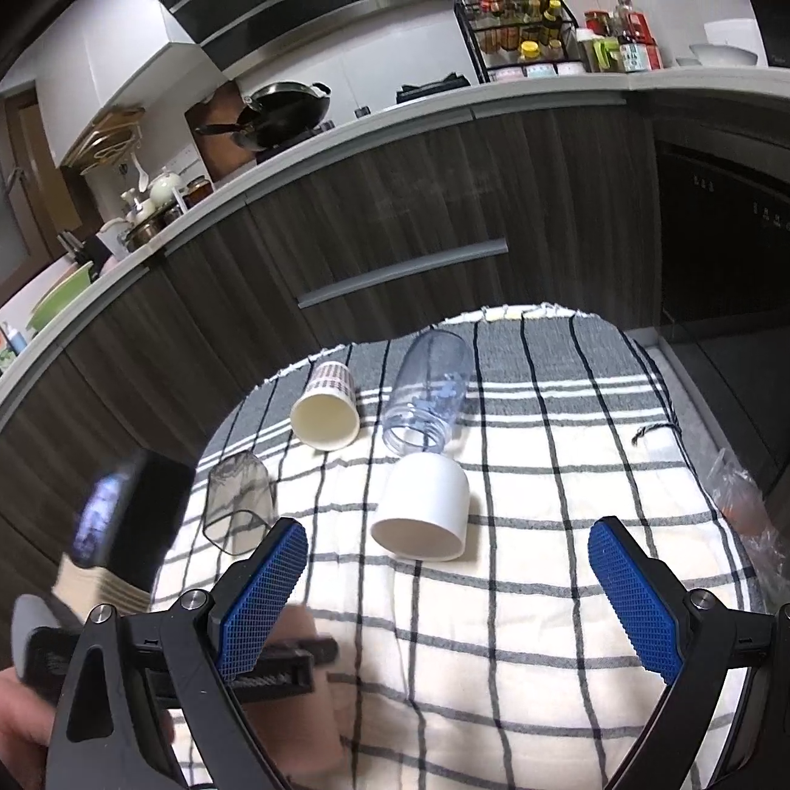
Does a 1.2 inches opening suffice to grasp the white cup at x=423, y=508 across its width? no
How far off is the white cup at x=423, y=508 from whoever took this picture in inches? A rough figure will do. roughly 9 inches
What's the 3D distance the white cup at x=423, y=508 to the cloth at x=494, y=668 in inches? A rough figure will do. roughly 5 inches
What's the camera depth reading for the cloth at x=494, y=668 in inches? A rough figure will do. roughly 8 inches
